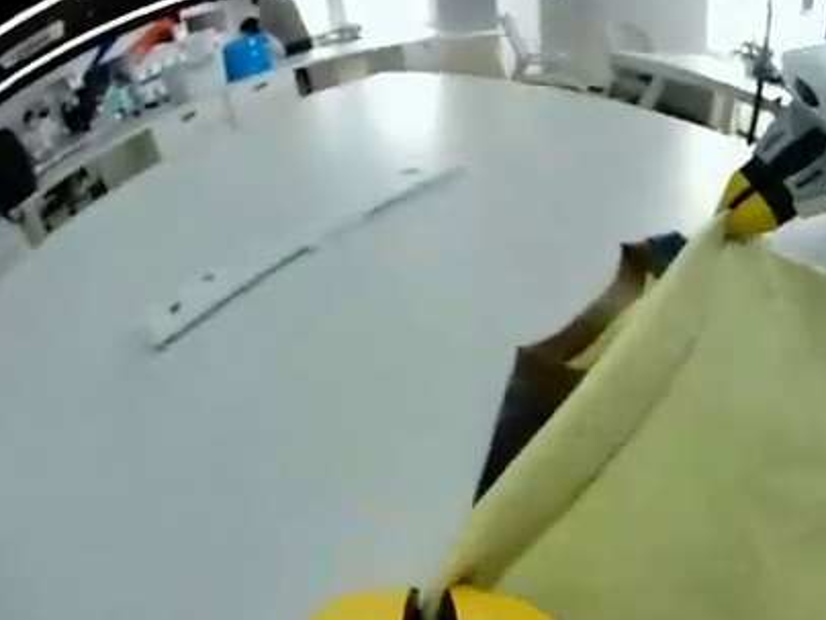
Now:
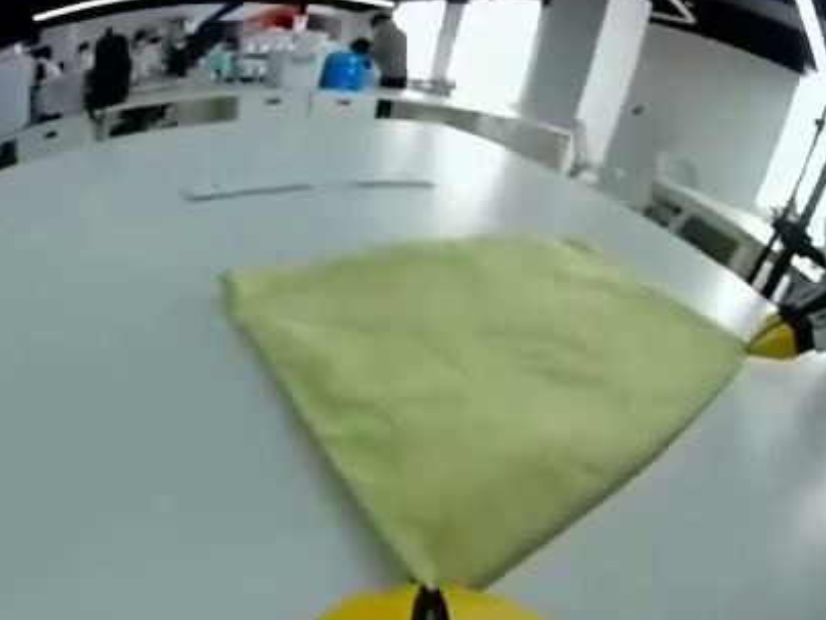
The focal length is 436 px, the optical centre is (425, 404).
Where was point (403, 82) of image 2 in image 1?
[309, 43]
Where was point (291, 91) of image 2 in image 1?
[203, 98]
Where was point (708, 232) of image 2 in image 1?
[683, 91]
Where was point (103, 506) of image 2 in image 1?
out of view
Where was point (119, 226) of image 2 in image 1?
[77, 450]
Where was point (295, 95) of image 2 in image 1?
[209, 100]
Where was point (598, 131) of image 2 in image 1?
[525, 20]
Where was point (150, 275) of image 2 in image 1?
[178, 586]
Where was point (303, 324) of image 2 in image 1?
out of view
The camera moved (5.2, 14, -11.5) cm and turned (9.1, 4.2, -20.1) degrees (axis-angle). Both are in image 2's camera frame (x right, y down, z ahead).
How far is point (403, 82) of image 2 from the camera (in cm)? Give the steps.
In image 1: (309, 43)
Lens distortion: too large to triangulate
Depth by eye ≈ 347.5 cm
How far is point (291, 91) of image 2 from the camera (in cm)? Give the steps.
In image 1: (203, 98)
Lens distortion: too large to triangulate
Depth by eye ≈ 174.3 cm
